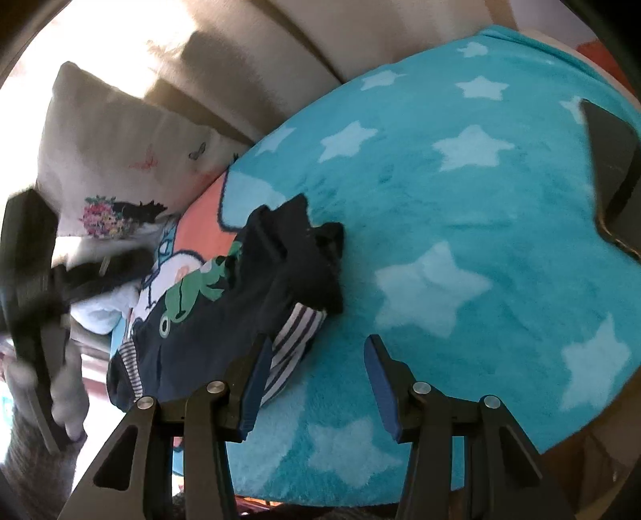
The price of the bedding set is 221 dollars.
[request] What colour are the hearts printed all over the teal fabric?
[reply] They're stars, not hearts, and they're pale blue or white.
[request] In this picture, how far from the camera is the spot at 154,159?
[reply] about 24.7 cm
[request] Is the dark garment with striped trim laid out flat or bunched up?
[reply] The dark garment is bunched up.
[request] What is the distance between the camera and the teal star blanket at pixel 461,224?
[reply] about 12.1 cm
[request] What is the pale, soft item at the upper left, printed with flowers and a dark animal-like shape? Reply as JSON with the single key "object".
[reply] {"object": "cushion"}
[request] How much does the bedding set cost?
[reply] The bedding set costs 221 dollars.
